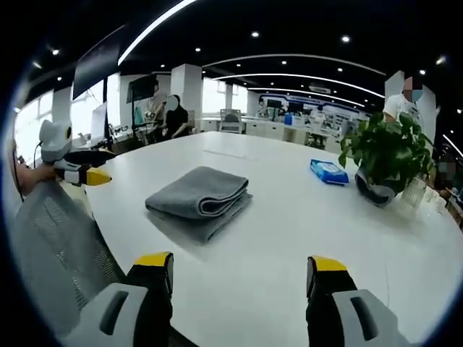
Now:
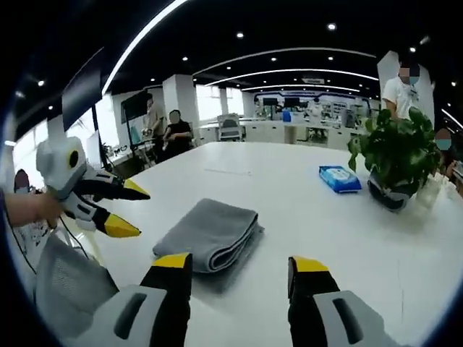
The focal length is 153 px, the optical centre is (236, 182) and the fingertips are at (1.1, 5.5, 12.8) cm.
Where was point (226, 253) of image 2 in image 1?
[215, 203]
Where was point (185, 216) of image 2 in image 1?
[180, 178]
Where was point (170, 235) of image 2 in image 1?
[164, 190]
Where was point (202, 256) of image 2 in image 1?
[192, 199]
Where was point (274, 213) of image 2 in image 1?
[265, 189]
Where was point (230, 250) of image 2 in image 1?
[219, 202]
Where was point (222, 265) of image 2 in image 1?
[210, 213]
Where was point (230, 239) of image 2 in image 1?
[220, 195]
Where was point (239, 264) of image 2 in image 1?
[225, 218]
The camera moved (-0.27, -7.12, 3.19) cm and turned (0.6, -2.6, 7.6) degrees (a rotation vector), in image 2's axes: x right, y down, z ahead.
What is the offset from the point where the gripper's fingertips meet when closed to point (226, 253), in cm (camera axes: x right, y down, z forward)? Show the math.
Same point in image 1: (215, 203)
Lens distortion: too large to triangulate
Estimated depth ≈ 23.1 cm
Right of the camera ≈ -1.6 cm
Down from the camera ≈ 11.7 cm
From the fingertips = (right, down, depth) − fingertips = (-1.6, 11.7, 23.1) − (1.1, 5.5, 12.8) = (-2.7, 6.2, 10.3) cm
Between the fingers? no
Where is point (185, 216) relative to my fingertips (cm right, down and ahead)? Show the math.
Same point in image 1: (180, 178)
Lens distortion: too large to triangulate
Estimated depth ≈ 34.5 cm
Right of the camera ≈ -12.2 cm
Down from the camera ≈ 8.2 cm
From the fingertips = (right, down, depth) − fingertips = (-12.2, 8.2, 34.5) − (1.1, 5.5, 12.8) = (-13.3, 2.7, 21.7) cm
Between the fingers? no
